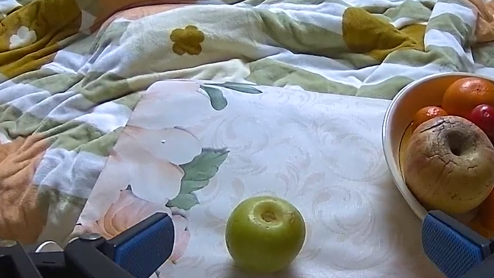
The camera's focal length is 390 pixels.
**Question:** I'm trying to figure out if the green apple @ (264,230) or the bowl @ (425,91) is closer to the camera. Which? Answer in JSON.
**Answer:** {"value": "green apple"}

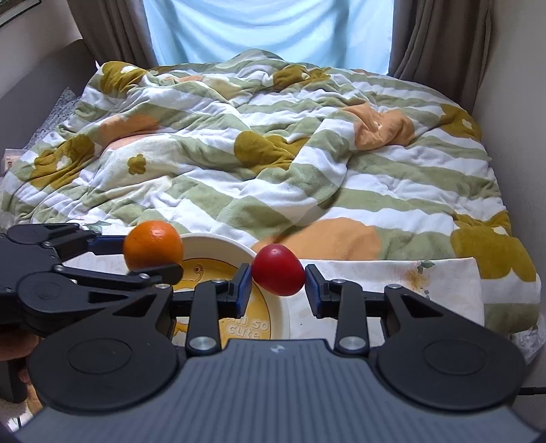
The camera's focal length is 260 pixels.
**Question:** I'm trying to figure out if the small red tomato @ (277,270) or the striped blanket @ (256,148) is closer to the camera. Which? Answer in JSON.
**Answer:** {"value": "small red tomato"}

